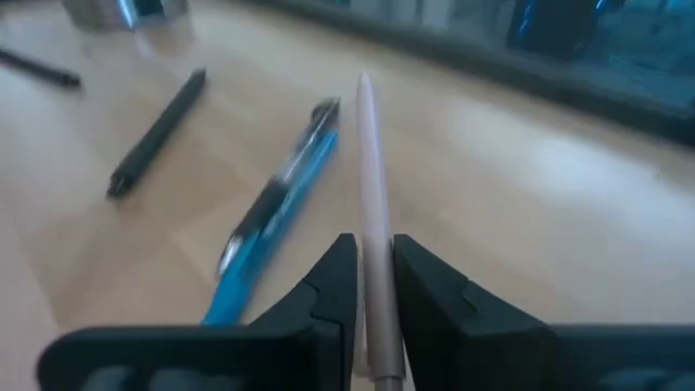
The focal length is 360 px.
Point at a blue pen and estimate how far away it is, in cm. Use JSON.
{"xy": [256, 237], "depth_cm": 14.8}
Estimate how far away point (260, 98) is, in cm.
26.0
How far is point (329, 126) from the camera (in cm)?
21.9
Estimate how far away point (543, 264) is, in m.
0.15
